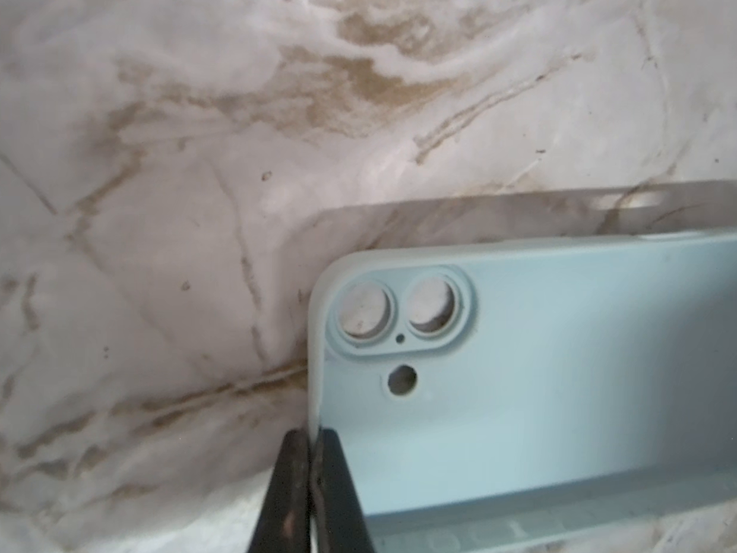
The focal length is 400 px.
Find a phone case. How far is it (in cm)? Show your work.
Pixel: (603, 389)
Edge pixels: (559, 238), (578, 530)
Size in pixels = sqrt((578 - 559)**2 + (530 - 238)**2) = 293 px
True size ~ 8.6 cm
Depth = focal length * true size / size in pixels = 400 * 8.6 / 293 = 11.7 cm
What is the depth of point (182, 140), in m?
0.086
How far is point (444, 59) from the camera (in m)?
0.098
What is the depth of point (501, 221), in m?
0.107
